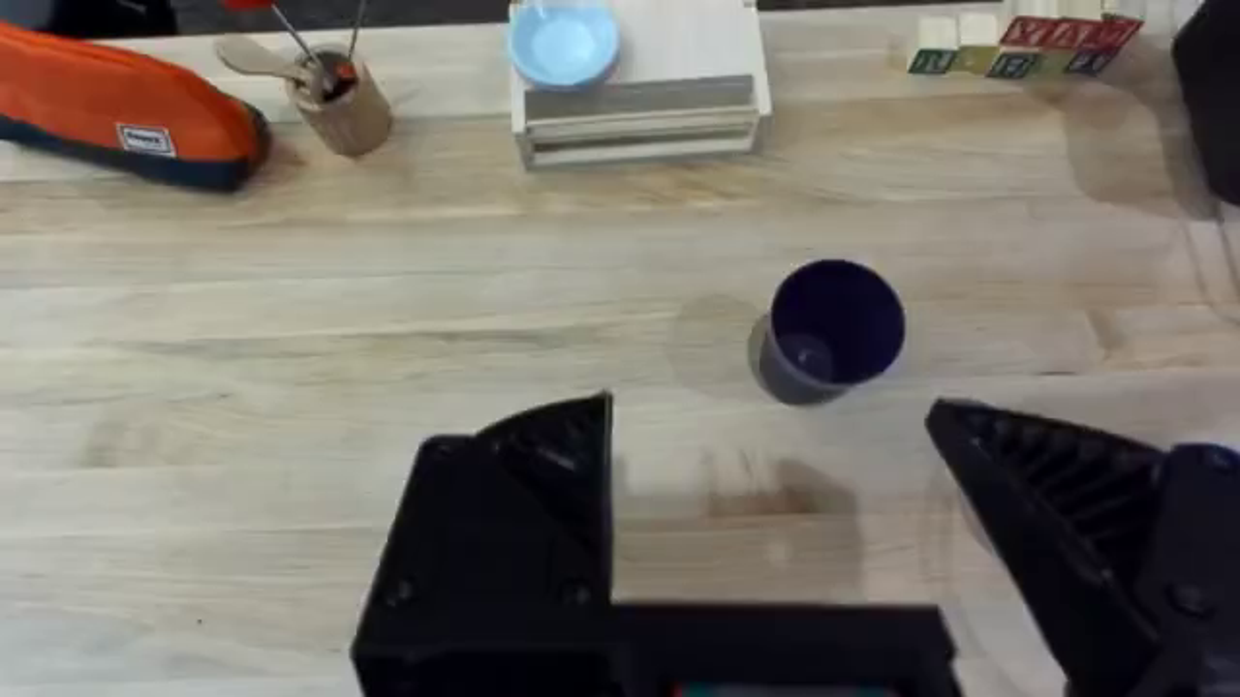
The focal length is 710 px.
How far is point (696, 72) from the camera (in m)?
0.51
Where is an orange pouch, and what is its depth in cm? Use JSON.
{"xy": [117, 117], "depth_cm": 50.3}
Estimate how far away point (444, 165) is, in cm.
55.3
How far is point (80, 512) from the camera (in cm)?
48.5
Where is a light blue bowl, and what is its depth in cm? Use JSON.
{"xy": [564, 39], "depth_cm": 50.3}
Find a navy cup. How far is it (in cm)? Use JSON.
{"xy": [834, 333], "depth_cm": 48.1}
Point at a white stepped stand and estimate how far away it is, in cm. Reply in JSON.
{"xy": [640, 97], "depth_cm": 51.7}
